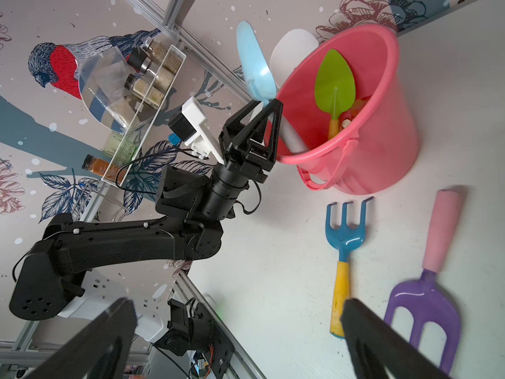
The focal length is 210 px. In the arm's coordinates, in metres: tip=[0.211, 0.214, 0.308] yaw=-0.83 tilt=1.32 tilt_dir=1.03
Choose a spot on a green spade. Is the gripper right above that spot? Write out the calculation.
Green spade: at (335, 82)
Where the gripper would land: (432, 361)
Offset right in the picture: about 0.069 m, ignoring height (the point only appears left of the landing spot because of the viewpoint)
Offset up in the picture: about 0.358 m
Picture right, in the arm's axes = (cos(yaw), sin(yaw)) = (cos(-0.83), sin(-0.83)) = (0.675, -0.738)
Picture up, in the arm's axes = (-sin(yaw), cos(yaw)) = (0.738, 0.675)
Move = offset right * picture right + offset up * picture up = 0.069 * (0.675, -0.738) + 0.358 * (0.738, 0.675) = (0.311, 0.191) m
Goal = tip + move = (0.211, 0.214) + (0.311, 0.191) = (0.522, 0.405) m
Distance to move = sqrt(0.311^2 + 0.191^2) = 0.365 m
Lined up (within 0.02 m)? 0.365 >= 0.02, so no
